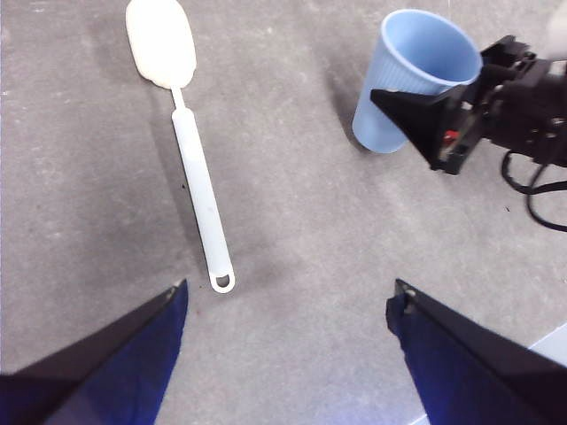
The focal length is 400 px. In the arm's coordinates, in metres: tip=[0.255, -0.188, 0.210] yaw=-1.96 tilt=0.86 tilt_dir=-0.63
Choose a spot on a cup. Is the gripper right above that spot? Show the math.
Cup: pixel (416, 71)
Spot straight below the gripper: (220, 365)
Gap right in the picture ≈ 0.118 m
Gap up in the picture ≈ 0.197 m
Picture right, in the arm's axes = (cos(yaw), sin(yaw)) = (cos(-1.96), sin(-1.96)) = (-0.379, -0.925)
Picture up, in the arm's axes = (-sin(yaw), cos(yaw)) = (0.925, -0.379)
Move = gap right × picture right + gap up × picture up = 0.118 × (-0.379, -0.925) + 0.197 × (0.925, -0.379) = (0.138, -0.184) m
Goal = tip + move = (0.255, -0.188) + (0.138, -0.184) = (0.393, -0.372) m
Length of the move = √(0.138² + (-0.184)²) = 0.230 m
Lined up (within 0.02 m)? 0.230 ≥ 0.02, so no
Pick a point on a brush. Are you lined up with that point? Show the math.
Brush: pixel (199, 191)
Spot straight below the gripper: (220, 365)
Gap right in the picture ≈ -0.030 m
Gap up in the picture ≈ 0.134 m
Picture right, in the arm's axes = (cos(yaw), sin(yaw)) = (cos(-1.96), sin(-1.96)) = (-0.379, -0.925)
Picture up, in the arm's axes = (-sin(yaw), cos(yaw)) = (0.925, -0.379)
Move = gap right × picture right + gap up × picture up = -0.030 × (-0.379, -0.925) + 0.134 × (0.925, -0.379) = (0.135, -0.023) m
Goal = tip + move = (0.255, -0.188) + (0.135, -0.023) = (0.390, -0.211) m
Length of the move = √(0.135² + (-0.023)²) = 0.137 m
Lined up (within 0.02 m)? 0.137 ≥ 0.02, so no
